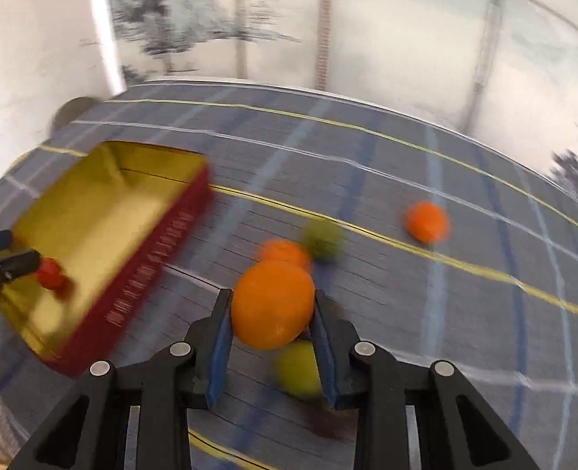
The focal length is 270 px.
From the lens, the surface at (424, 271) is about 9.0 in away.
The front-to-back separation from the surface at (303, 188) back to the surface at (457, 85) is 12.0 in.
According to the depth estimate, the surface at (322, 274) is 8.8 in from the camera.
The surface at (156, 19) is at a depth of 38.1 in.
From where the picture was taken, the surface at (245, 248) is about 9.5 in away.
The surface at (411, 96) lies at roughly 27.6 in from the camera.
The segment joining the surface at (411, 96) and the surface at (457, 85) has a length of 6.3 in.
